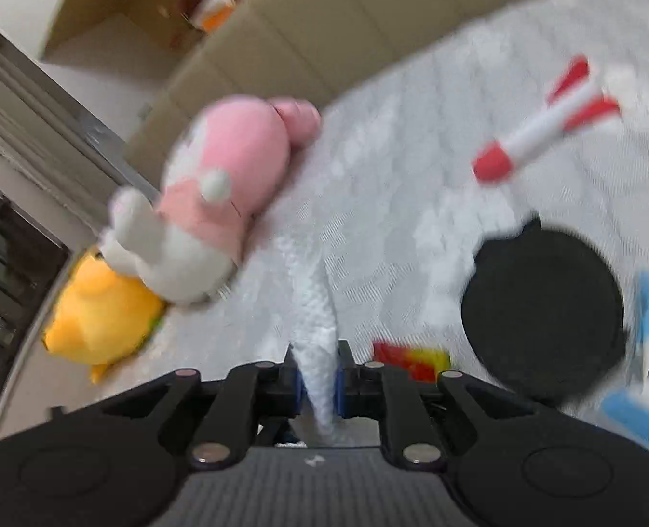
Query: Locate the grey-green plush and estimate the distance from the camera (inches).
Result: I can't find the grey-green plush in this picture.
Query: Okay, the spot at 559,135 versus the spot at 276,140: which one's closer to the camera?
Result: The nearer one is the spot at 559,135.
Query: At which pixel can you see the flat round black container, and how far away, in inches?
Result: 542,310, 7 inches
Query: Where in the image can you see the yellow plush?
Result: 98,310
Query: Which is the closer of the two, the spot at 175,442 or the spot at 415,308?
Result: The spot at 175,442, it seems.
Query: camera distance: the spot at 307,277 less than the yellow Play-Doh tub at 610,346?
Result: The camera can't see the yellow Play-Doh tub from here.
